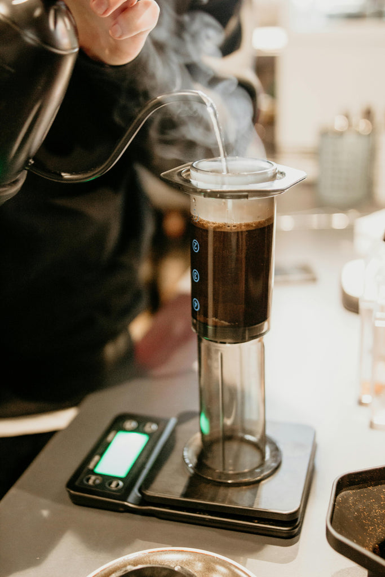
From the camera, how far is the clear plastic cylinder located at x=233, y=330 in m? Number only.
0.593
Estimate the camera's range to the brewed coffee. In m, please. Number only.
0.581
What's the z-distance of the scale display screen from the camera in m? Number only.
0.664
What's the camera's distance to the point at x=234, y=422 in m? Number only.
0.644
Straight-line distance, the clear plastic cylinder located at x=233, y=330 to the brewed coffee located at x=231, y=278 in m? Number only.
0.039
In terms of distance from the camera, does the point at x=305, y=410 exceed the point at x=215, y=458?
Yes.
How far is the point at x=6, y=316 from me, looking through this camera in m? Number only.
0.835
